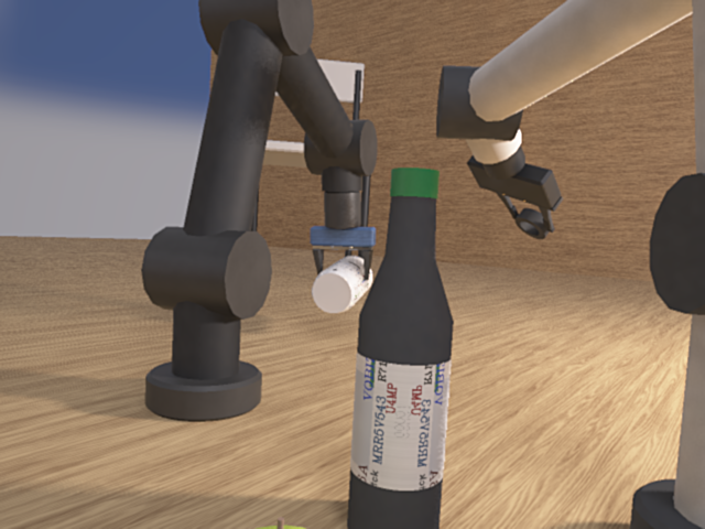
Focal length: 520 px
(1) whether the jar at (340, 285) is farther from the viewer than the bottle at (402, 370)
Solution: Yes.
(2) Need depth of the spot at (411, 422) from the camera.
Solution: 30.8 cm.
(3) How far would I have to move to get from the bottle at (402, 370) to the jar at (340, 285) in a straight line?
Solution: 54.2 cm.
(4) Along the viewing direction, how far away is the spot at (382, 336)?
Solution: 30.9 cm.
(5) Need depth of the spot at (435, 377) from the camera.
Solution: 31.1 cm.
